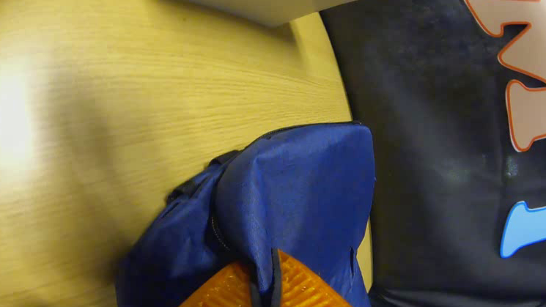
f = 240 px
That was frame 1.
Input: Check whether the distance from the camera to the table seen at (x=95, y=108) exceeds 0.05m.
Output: Yes
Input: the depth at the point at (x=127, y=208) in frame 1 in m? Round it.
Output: About 0.12m
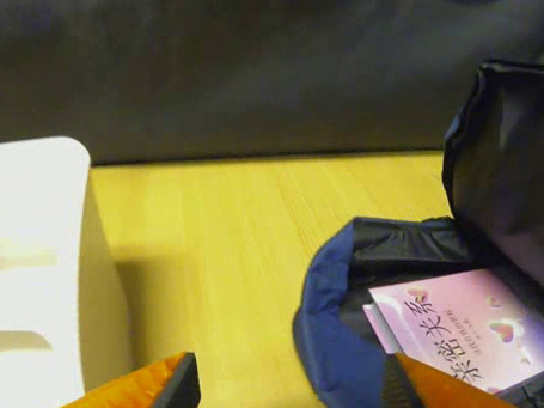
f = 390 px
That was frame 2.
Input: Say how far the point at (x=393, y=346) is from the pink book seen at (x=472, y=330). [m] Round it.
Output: About 0.08m
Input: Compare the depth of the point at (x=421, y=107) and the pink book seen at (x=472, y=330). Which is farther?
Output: The point at (x=421, y=107)
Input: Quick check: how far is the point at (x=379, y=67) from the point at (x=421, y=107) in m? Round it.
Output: About 0.13m
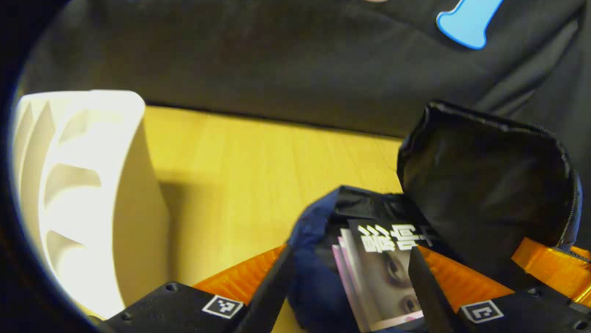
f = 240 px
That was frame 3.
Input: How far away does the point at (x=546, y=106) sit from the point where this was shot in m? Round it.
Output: About 0.39m
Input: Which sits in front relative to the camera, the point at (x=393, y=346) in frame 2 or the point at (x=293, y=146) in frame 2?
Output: The point at (x=393, y=346) in frame 2
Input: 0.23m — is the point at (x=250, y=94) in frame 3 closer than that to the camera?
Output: No
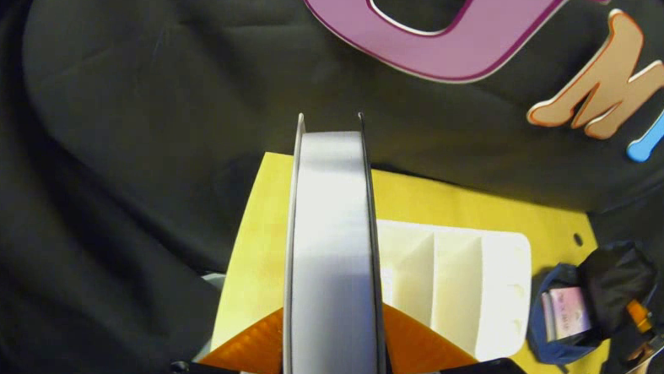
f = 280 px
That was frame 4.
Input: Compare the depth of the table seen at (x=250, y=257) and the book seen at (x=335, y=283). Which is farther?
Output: The table
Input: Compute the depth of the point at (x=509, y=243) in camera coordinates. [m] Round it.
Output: About 0.35m
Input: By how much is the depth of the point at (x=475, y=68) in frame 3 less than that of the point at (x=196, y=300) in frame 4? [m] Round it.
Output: 0.30m
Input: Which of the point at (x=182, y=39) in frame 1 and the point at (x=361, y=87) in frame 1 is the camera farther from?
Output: The point at (x=361, y=87) in frame 1
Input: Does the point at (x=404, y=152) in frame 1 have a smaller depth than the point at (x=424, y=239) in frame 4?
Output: No
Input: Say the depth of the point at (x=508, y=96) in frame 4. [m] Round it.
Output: About 0.32m
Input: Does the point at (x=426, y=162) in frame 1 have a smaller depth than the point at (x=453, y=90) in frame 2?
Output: Yes
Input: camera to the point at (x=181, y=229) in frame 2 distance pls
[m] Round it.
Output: About 0.47m
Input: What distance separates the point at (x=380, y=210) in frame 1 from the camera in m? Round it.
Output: About 0.52m
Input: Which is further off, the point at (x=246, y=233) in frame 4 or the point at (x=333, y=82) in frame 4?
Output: The point at (x=246, y=233) in frame 4
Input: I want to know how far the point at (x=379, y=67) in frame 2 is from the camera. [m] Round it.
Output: About 0.49m
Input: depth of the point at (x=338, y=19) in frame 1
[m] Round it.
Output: About 0.47m
